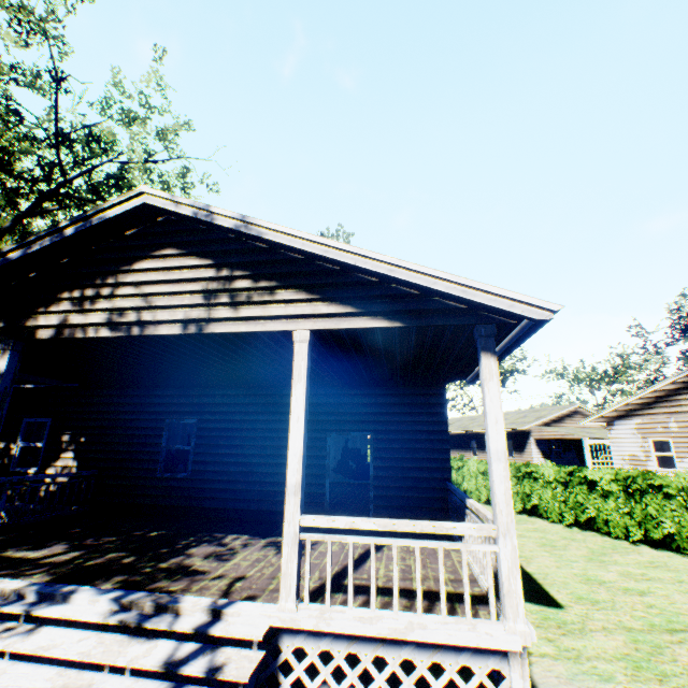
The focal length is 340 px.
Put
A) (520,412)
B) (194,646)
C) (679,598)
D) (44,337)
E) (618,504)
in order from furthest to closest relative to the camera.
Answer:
1. (520,412)
2. (618,504)
3. (679,598)
4. (44,337)
5. (194,646)

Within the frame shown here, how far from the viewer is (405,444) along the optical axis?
902 cm

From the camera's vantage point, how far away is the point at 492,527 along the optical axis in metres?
3.94

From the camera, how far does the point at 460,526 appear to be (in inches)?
157

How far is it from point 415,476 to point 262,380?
4618 mm

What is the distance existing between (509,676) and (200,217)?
6.76 m

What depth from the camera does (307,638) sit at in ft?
13.0

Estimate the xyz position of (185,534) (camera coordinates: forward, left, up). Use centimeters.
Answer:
(745, 343, -413)

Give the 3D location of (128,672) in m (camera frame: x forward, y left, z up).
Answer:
(3.60, 2.25, -3.43)

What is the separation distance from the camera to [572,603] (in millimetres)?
6805

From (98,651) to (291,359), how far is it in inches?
177

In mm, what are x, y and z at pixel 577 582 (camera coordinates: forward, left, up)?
(7906, -5374, -5473)

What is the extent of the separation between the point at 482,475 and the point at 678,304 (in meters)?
91.5

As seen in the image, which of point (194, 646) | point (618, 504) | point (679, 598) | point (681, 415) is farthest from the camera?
point (681, 415)

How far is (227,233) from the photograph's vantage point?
5609mm

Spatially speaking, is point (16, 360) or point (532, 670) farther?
point (16, 360)

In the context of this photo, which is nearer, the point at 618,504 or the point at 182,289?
the point at 182,289

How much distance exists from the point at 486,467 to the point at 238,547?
599 inches

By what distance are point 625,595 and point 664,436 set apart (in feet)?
46.5

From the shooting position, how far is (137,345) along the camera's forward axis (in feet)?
19.2

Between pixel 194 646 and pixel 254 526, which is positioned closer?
pixel 194 646

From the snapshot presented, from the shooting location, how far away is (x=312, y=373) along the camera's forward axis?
26.0 ft

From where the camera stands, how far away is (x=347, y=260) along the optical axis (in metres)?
4.54
